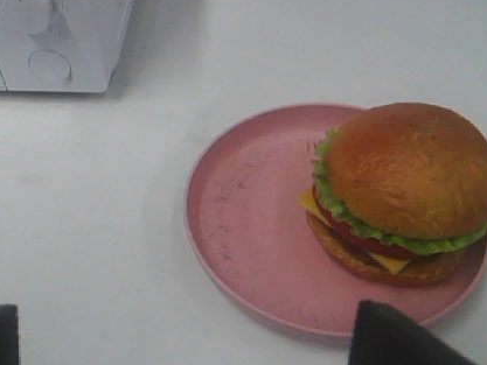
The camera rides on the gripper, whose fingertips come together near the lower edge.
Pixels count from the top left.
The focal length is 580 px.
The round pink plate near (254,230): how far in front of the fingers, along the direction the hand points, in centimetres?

29.3 centimetres.

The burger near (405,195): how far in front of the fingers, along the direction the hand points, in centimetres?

21.7 centimetres.

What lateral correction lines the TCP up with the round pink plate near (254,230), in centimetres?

5.9 centimetres to the right.

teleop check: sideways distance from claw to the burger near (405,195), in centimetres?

13.5 centimetres to the right.

